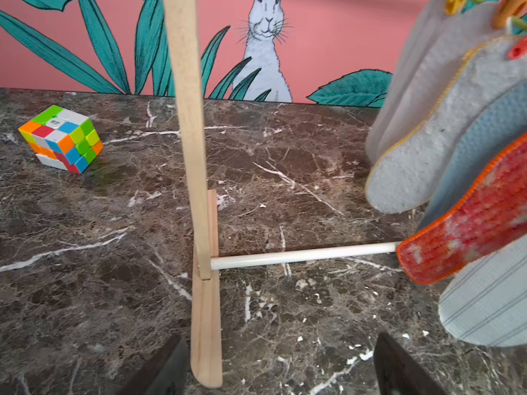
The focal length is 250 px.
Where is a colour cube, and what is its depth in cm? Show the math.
Location: (61, 135)
Opposite edges: (38, 158), (91, 122)
Size in pixels = sqrt((91 - 38)**2 + (158 - 122)**2) = 64 px
Physical size ~ 8.3 cm
Depth = focal length * physical size / size in pixels = 250 * 8.3 / 64 = 32.4 cm
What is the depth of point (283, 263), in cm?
33.2
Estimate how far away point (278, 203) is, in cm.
38.8
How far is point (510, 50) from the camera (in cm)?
21.0
